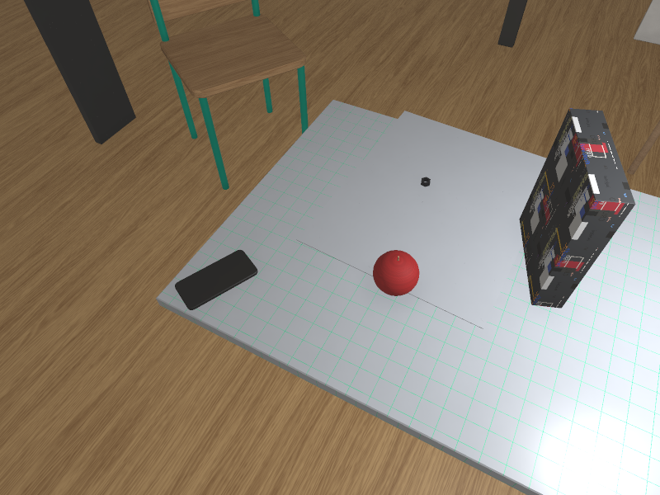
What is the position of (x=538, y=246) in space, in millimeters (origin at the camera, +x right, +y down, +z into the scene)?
(374, -2, 844)

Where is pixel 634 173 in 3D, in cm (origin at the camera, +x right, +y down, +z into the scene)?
(127.0, -30.8, 196.0)

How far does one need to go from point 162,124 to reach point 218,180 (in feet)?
1.630

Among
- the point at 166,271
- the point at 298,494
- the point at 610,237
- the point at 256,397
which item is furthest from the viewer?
the point at 166,271

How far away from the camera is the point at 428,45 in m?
2.621

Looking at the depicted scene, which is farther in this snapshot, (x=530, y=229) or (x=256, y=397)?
(x=256, y=397)

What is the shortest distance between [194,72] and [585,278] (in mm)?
1397

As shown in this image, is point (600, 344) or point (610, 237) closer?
point (610, 237)

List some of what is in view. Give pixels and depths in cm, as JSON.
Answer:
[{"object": "phone", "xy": [215, 279], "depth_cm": 88.6}, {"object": "box", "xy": [572, 207], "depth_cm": 70.9}]

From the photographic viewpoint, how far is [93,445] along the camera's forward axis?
1.313 metres

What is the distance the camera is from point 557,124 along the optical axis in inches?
85.36

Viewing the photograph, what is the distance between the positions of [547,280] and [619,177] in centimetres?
20.1

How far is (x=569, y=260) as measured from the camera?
29.11 inches

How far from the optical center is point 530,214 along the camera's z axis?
2.967 ft

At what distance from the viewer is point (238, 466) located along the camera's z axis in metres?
1.274

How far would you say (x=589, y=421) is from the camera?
72.1cm

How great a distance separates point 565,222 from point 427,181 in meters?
0.365

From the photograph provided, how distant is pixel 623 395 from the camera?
0.745m
